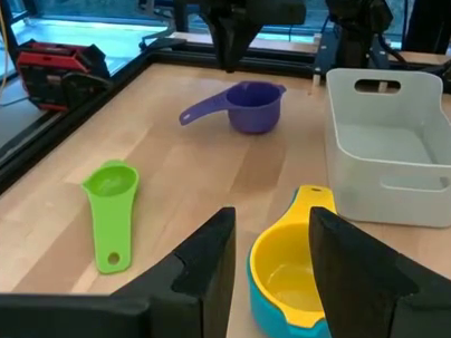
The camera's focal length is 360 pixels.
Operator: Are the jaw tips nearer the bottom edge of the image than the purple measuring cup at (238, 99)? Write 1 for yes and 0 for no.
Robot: 1
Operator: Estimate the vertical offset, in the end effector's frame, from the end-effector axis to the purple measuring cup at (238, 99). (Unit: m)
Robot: down by 0.041
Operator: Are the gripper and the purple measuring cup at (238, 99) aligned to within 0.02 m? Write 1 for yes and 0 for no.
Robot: 0
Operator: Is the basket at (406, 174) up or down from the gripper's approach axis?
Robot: down
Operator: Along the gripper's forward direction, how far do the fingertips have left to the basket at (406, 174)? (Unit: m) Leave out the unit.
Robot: 0.190
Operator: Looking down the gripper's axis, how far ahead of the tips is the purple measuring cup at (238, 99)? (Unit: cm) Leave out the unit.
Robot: 40.3
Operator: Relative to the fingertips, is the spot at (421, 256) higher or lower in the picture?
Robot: lower
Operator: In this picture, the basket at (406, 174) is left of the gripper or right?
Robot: right
